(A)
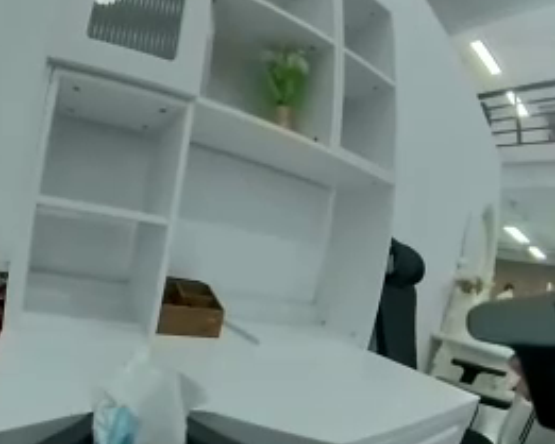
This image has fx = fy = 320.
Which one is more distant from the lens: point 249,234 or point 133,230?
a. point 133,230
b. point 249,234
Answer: b
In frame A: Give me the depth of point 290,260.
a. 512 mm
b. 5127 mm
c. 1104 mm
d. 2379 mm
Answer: c
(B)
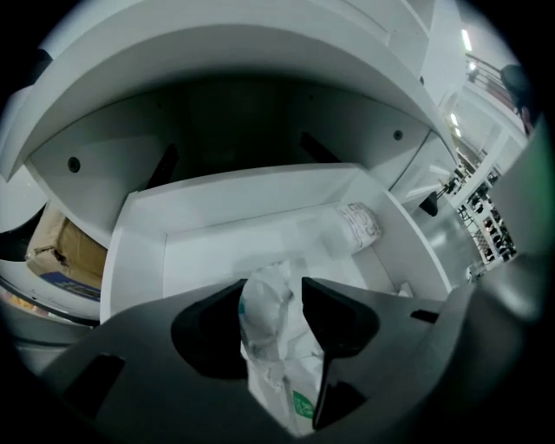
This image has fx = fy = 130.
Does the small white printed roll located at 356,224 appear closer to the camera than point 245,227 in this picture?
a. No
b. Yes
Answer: b
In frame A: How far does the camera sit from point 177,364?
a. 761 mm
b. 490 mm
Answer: b
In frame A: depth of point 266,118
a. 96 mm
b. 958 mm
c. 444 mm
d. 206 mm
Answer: b
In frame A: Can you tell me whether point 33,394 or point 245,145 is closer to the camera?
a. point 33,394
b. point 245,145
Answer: a
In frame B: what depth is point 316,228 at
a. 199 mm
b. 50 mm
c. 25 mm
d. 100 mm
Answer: a
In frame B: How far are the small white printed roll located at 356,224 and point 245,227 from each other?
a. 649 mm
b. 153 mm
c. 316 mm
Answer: b
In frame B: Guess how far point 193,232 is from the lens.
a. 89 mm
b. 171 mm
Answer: b
